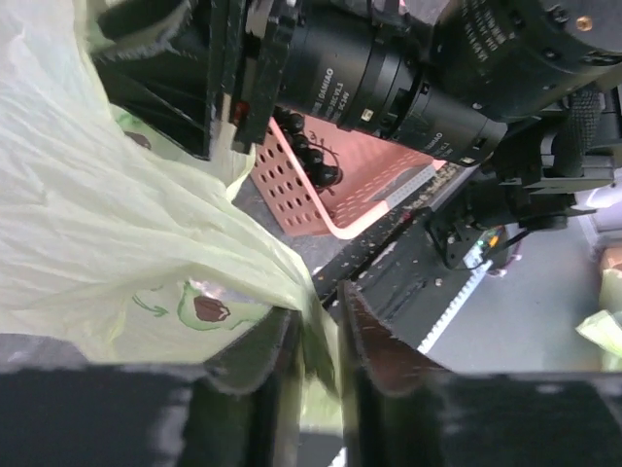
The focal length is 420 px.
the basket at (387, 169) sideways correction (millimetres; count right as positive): 68
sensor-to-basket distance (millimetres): 453
